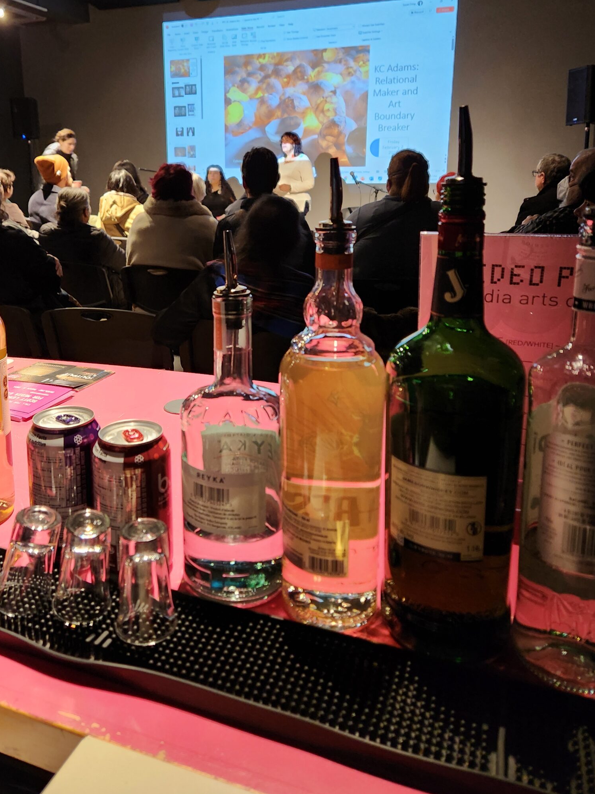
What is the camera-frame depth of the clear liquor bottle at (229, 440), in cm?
54.5
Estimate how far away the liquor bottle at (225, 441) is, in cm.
54.5
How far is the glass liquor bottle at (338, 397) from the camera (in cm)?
51.4
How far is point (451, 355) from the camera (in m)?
0.437
